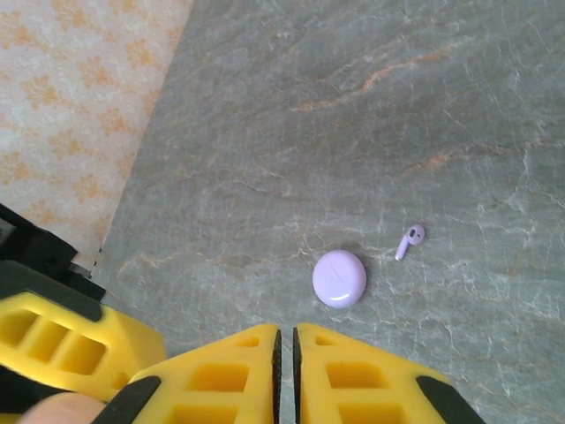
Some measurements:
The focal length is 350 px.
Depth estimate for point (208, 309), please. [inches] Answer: 16.5 in or so.
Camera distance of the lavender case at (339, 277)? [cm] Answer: 29.1 cm or so.
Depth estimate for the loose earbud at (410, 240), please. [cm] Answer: Roughly 26.9 cm from the viewpoint.
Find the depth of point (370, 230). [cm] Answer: The camera is 30.5 cm from point (370, 230).
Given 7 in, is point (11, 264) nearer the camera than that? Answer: yes
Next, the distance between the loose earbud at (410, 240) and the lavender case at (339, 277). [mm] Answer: Straight line: 65 mm.
